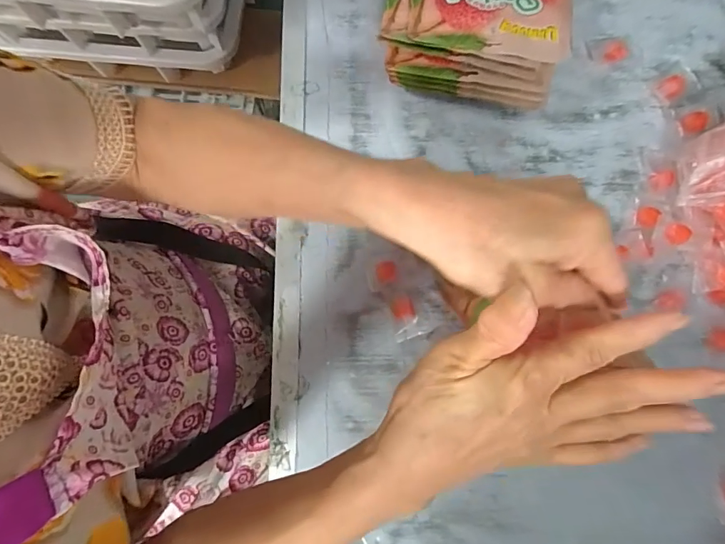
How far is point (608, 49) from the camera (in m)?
0.43
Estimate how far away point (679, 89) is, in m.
0.43
